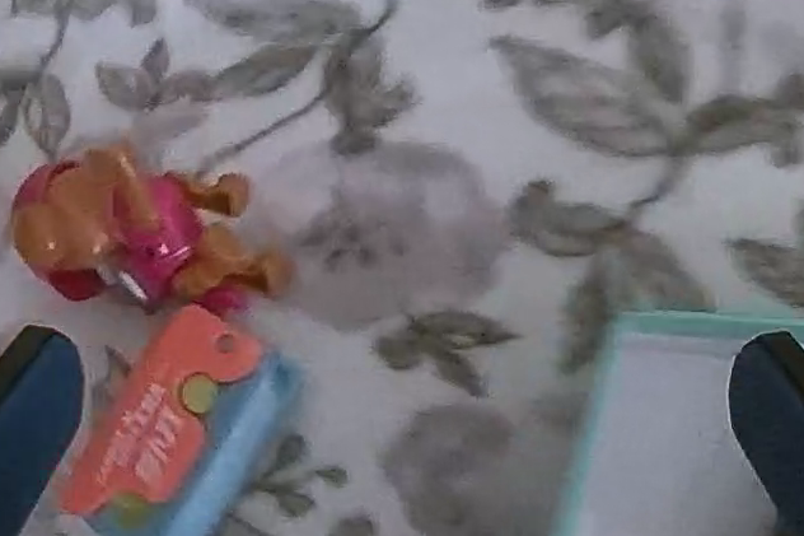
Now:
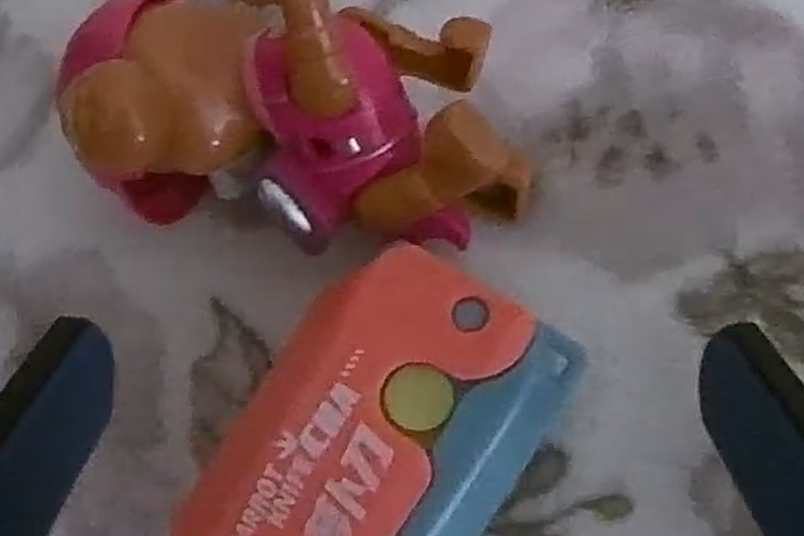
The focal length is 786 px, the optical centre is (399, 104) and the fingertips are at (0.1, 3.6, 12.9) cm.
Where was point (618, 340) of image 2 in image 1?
[336, 368]
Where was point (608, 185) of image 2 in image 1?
[334, 272]
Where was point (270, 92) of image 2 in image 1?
[120, 220]
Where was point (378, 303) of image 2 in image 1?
[176, 338]
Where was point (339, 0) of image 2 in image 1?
[172, 164]
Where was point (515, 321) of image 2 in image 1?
[250, 347]
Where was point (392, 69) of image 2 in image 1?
[188, 205]
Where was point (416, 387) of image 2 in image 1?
[197, 386]
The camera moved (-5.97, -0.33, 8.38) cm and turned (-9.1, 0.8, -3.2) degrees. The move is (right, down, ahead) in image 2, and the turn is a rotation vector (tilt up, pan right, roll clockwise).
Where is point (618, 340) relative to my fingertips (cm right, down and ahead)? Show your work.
Same point in image 1: (336, 368)
Lens distortion: large, but it mostly cancels out here
Corrected for the turn = (336, 368) rotated by (9.1, -0.8, 3.2) degrees = (317, 231)
Parallax in x = 317 - 618 = -301 px
Pixels from centre = 317 - 399 = -82 px
Depth = (focal length × move right - pixels from centre × move ahead) / parallax = (786 × (-5.97) - (-82) × 8.38) / (-301) = (-4692.42 - (-687.16)) / (-301) = -4005.26 / (-301) = 13.3 cm
Right of the camera ≈ 3.9 cm
Down from the camera ≈ 4.2 cm
Offset = (right, down, depth) - fingertips = (3.9, 4.2, 13.3) - (0.1, 3.6, 12.9) = (3.8, 0.6, 0.4) cm
Is that point where the fingertips would close? maybe
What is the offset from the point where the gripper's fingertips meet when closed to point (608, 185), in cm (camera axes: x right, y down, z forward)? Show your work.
Same point in image 1: (334, 272)
Lens distortion: small
Corrected for the turn = (334, 272) rotated by (9.1, -0.8, 3.2) degrees = (319, 141)
Parallax in x = 319 - 608 = -289 px
Pixels from centre = 319 - 399 = -80 px
Depth = (focal length × move right - pixels from centre × move ahead) / parallax = (786 × (-5.97) - (-80) × 8.38) / (-289) = (-4692.42 - (-670.4)) / (-289) = -4022.02 / (-289) = 13.9 cm
Right of the camera = (x - centre x) × depth / focal length = (608 - 399) × 13.9 / 786 = 3.7 cm
Down from the camera = (y - centre y) × depth / focal length = (185 - 104) × 13.9 / 786 = 1.4 cm
Offset = (right, down, depth) - fingertips = (3.7, 1.4, 13.9) - (0.1, 3.6, 12.9) = (3.6, -2.2, 1.0) cm
Is that point where the fingertips would close? no
